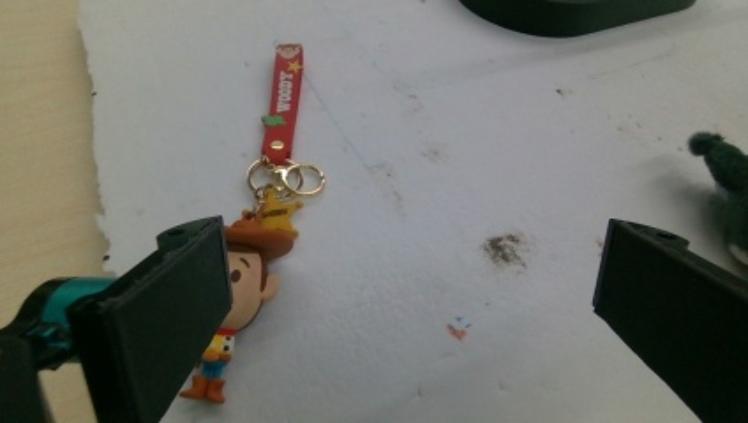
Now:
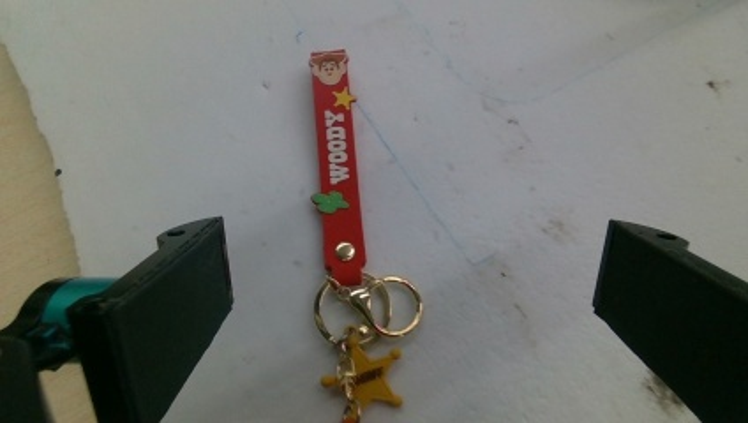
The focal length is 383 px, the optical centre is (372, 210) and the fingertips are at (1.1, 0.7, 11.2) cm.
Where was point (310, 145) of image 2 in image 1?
[267, 92]
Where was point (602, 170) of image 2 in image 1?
[472, 127]
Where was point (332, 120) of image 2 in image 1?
[284, 77]
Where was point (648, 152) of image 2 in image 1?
[507, 121]
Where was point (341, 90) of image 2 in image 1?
[293, 62]
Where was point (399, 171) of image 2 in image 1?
[327, 114]
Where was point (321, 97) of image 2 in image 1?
[280, 64]
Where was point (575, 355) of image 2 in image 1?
[434, 224]
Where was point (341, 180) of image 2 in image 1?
[284, 110]
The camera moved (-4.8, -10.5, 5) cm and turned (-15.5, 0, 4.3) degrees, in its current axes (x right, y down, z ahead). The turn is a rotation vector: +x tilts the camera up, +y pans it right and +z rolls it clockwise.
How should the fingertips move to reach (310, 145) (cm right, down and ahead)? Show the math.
Match in image 1: (267, 92)
Lens distortion: small
With the camera's turn undone = (267, 92) rotated by (15.5, 0, -4.3) degrees = (239, -25)
Parallax in y = -25 − 145 = -170 px
Pixels from centre = -25 − 210 = -235 px
Depth = (focal length × move down − pixels from centre × move ahead) ÷ parallax = (383 × (-10.5) − (-235) × 5) ÷ (-170) = (-4021.5 − (-1175)) ÷ (-170) = -2846.5 ÷ (-170) = 16.7 cm
Right of the camera = (x − centre x) × depth ÷ focal length = (310 − 372) × 16.7 ÷ 383 = -2.7 cm
Down from the camera = (y − centre y) × depth ÷ focal length = (145 − 210) × 16.7 ÷ 383 = -2.8 cm
From the fingertips = (right, down, depth) − fingertips = (-2.7, -2.8, 16.7) − (1.1, 0.7, 11.2) = (-3.8, -3.5, 5.5) cm
Between the fingers? no
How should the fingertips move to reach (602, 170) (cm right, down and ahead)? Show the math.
Match in image 1: (472, 127)
Lens distortion: small
With the camera's turn undone = (472, 127) rotated by (15.5, 0, -4.3) degrees = (471, 0)
Parallax in y = 0 − 170 = -170 px
Pixels from centre = 0 − 210 = -210 px
Depth = (focal length × move down − pixels from centre × move ahead) ÷ parallax = (383 × (-10.5) − (-210) × 5) ÷ (-170) = (-4021.5 − (-1050)) ÷ (-170) = -2971.5 ÷ (-170) = 17.5 cm
Right of the camera = (x − centre x) × depth ÷ focal length = (602 − 372) × 17.5 ÷ 383 = 10.5 cm
Down from the camera = (y − centre y) × depth ÷ focal length = (170 − 210) × 17.5 ÷ 383 = -1.8 cm
From the fingertips = (right, down, depth) − fingertips = (10.5, -1.8, 17.5) − (1.1, 0.7, 11.2) = (9.4, -2.5, 6.3) cm
Between the fingers? no
